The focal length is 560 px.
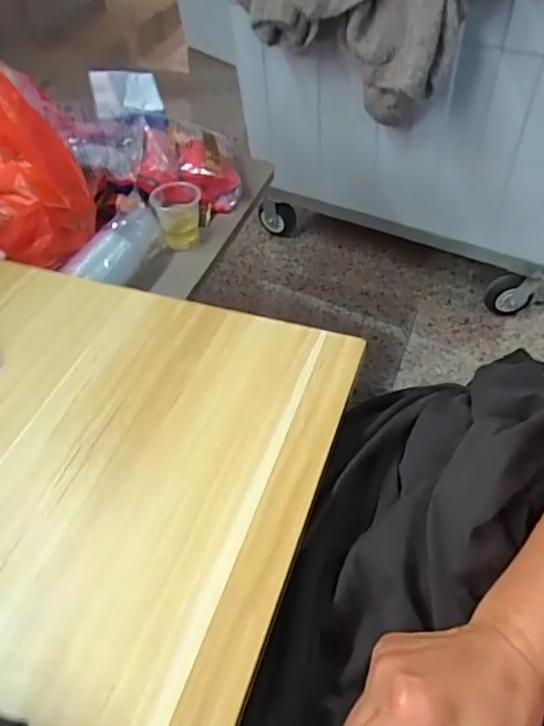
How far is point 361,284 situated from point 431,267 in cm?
20.0

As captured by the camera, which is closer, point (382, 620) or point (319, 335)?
point (382, 620)

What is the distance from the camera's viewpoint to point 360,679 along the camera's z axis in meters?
0.322

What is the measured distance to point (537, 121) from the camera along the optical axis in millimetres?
1039

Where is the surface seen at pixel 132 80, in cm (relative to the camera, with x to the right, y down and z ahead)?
(-22.2, -45.1, 89.7)

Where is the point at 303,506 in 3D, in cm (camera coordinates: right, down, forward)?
(1.9, 8.7, 34.1)

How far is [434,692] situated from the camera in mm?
250

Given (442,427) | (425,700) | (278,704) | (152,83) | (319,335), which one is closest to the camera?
(425,700)

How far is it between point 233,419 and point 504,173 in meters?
1.017

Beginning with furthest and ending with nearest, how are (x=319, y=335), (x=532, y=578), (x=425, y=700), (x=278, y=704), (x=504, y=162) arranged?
(x=504, y=162)
(x=319, y=335)
(x=278, y=704)
(x=532, y=578)
(x=425, y=700)

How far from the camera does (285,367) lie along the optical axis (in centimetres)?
40.7

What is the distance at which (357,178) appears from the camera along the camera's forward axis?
125.7cm

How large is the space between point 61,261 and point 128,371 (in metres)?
0.343

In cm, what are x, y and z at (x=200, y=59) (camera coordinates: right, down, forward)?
(-27.6, -118.0, 218.4)

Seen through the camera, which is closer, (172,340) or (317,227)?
(172,340)

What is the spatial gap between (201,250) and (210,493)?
1.647 ft

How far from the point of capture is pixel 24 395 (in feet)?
1.331

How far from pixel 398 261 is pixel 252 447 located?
49.50 inches

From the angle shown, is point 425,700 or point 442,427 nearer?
point 425,700

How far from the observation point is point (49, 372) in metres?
0.418

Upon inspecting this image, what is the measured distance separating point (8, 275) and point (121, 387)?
17.9 centimetres

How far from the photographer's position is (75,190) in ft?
2.347

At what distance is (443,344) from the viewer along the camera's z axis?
1348 millimetres
